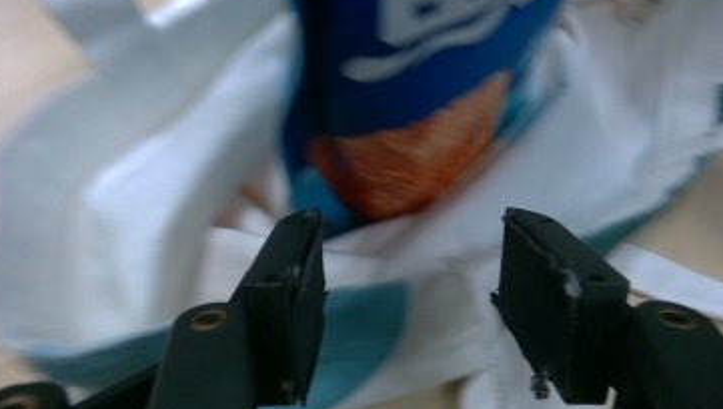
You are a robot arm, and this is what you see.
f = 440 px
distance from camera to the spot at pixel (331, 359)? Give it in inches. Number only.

6.7

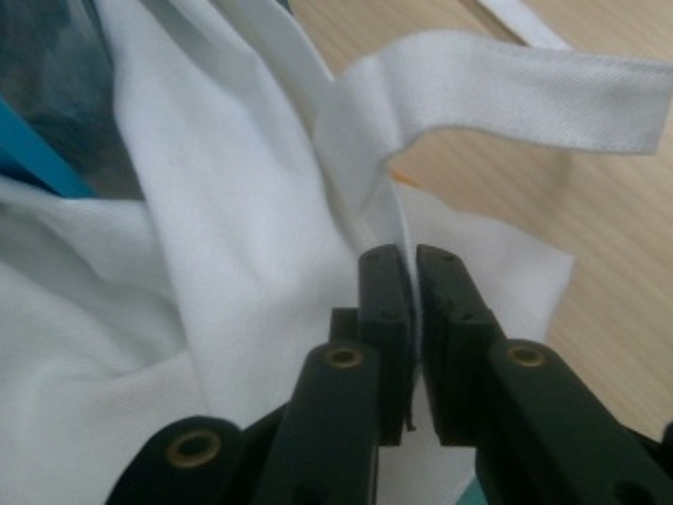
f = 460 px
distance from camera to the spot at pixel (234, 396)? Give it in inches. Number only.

3.4

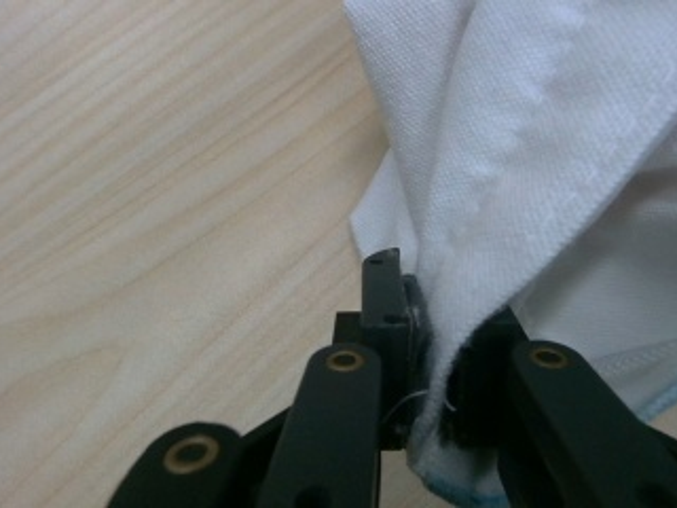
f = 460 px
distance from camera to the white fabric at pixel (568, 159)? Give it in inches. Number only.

2.6

